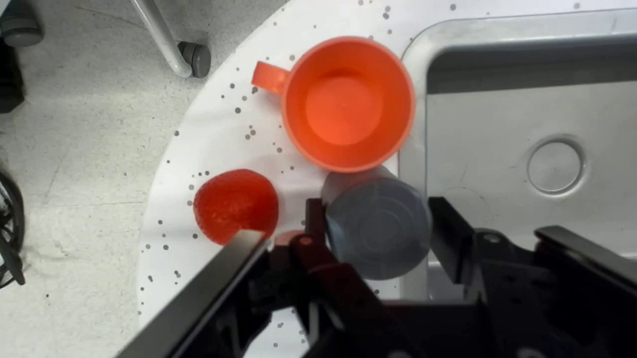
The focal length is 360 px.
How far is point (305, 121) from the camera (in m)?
0.191
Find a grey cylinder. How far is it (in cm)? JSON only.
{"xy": [377, 234], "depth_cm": 14.4}
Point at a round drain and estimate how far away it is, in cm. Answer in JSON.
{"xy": [555, 167], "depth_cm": 26.3}
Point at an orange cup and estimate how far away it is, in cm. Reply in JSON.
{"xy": [346, 107], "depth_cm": 19.5}
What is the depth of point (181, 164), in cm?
20.7
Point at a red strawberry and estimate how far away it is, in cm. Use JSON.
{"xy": [236, 205], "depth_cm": 17.7}
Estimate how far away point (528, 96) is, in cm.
25.5
